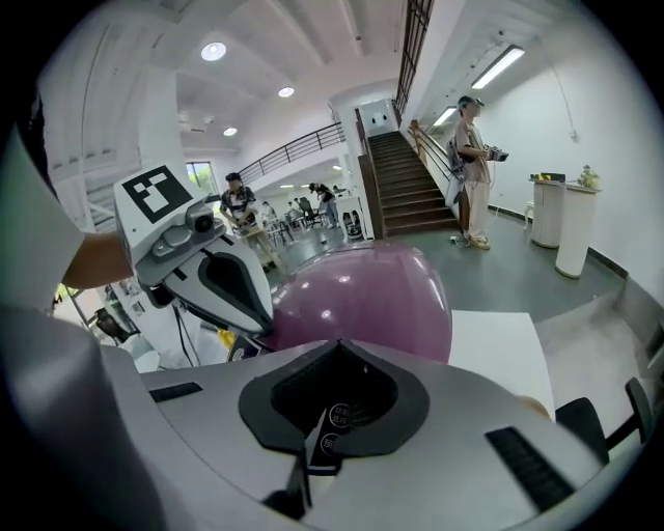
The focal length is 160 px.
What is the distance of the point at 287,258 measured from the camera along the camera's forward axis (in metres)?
2.979

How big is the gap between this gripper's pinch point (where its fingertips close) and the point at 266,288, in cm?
8.4

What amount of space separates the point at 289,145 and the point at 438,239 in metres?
6.747

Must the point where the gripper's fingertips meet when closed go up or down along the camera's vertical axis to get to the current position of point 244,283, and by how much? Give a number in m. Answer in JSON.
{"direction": "up", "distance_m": 0.033}

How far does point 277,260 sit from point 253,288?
253.3 centimetres

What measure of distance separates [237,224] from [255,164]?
6030 mm

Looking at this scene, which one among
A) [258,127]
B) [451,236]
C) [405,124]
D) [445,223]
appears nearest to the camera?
[451,236]

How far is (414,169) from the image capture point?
9.882 feet

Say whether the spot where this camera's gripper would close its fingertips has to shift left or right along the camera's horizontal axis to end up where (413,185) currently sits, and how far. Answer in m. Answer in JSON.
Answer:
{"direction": "right", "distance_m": 1.467}

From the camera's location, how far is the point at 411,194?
2670mm

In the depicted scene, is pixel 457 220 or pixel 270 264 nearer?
pixel 457 220

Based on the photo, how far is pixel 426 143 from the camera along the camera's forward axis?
2567mm

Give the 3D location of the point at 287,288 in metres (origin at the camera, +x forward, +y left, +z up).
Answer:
(0.175, 0.061, -0.029)

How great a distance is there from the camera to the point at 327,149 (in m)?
5.215

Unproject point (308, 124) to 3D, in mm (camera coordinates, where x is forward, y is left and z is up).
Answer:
(5003, 1281, 5592)

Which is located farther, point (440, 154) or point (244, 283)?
point (440, 154)

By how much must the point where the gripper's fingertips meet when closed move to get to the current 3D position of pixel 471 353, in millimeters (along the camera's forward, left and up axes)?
(137, -282, -135)

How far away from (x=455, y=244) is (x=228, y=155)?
903.4cm

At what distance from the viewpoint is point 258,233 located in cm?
218.6

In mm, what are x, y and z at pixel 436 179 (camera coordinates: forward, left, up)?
(2686, -1960, 1720)

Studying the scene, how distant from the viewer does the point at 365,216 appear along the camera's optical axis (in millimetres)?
2334

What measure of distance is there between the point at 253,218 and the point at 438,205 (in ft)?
9.813

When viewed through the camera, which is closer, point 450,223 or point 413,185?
point 450,223

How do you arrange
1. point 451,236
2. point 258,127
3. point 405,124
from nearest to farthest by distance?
point 451,236 → point 405,124 → point 258,127

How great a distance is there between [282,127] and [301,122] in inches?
33.22

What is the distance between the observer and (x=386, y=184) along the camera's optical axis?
3068mm

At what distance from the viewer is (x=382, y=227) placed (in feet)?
7.687
